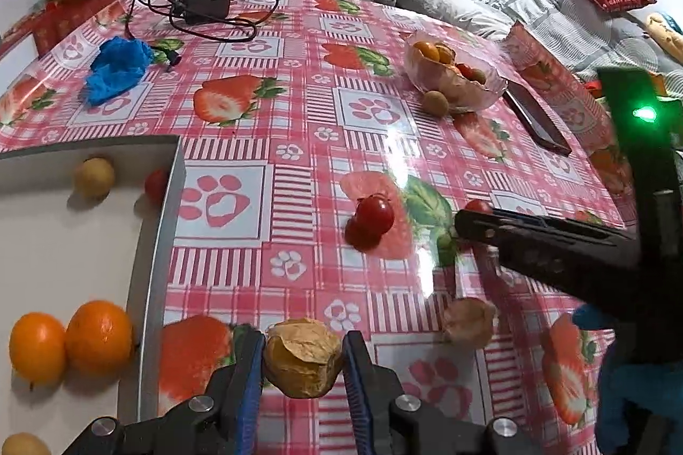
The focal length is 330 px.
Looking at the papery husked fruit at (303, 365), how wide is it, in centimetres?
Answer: 2.6 cm.
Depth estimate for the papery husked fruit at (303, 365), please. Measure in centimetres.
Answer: 10.3 cm.
